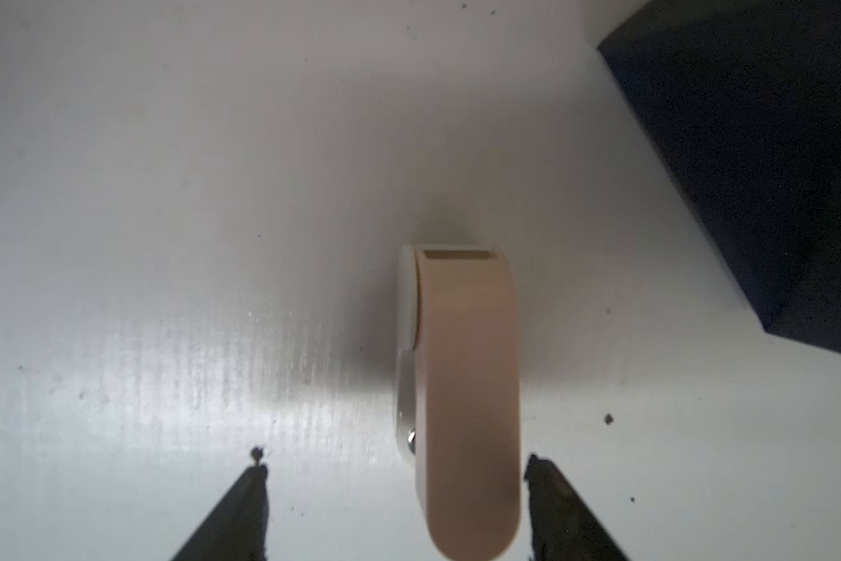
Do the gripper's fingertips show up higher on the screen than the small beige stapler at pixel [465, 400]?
No.
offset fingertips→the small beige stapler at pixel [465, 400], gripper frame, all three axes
Right by 15 millimeters, up by 15 millimeters, forward by 10 millimeters.
